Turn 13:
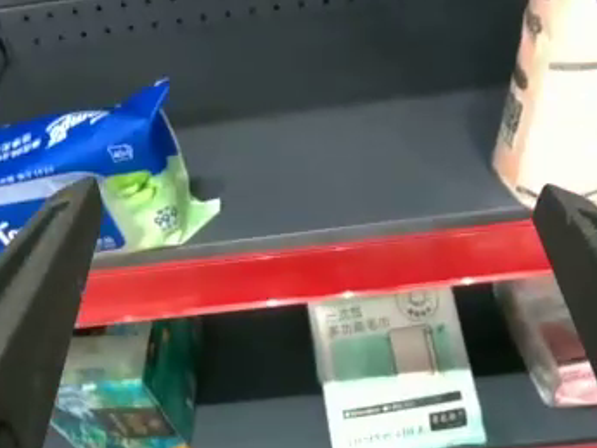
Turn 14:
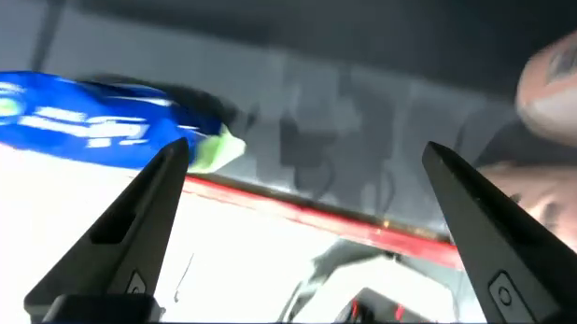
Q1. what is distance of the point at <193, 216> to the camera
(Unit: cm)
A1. 30.8 cm.

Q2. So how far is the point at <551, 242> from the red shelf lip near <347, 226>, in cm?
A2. 20.5 cm.

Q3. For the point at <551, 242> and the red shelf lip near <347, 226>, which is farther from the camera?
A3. The red shelf lip near <347, 226>.

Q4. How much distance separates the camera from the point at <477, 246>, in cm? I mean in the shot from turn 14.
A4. 9.5 cm.

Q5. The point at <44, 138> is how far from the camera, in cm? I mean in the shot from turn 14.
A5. 21.3 cm.

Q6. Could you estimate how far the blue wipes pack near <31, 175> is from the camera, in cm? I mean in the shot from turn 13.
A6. 30.7 cm.

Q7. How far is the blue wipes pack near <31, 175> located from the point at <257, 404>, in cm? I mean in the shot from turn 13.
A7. 48.3 cm.

